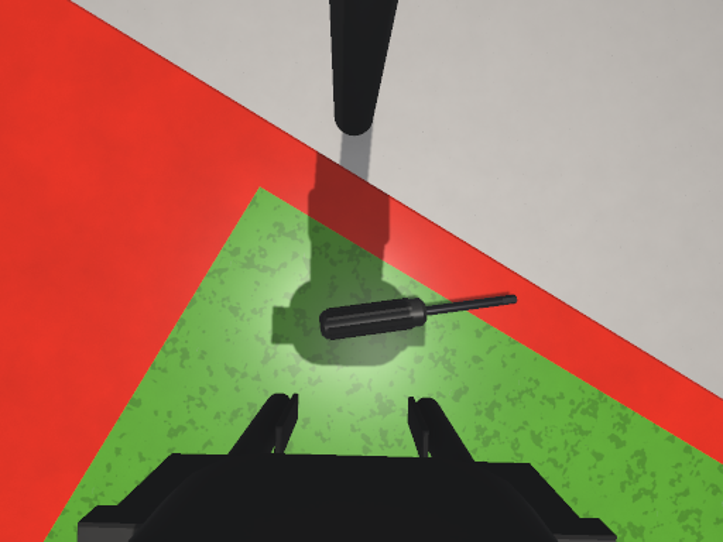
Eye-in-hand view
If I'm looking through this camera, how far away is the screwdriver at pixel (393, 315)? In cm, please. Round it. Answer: around 24 cm
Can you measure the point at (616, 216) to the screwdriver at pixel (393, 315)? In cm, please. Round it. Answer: around 90 cm
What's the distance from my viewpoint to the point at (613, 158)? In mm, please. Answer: around 913 mm
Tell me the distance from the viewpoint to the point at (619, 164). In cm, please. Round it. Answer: around 91 cm
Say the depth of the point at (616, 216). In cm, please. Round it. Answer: around 91 cm
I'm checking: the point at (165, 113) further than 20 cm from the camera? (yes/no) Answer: yes
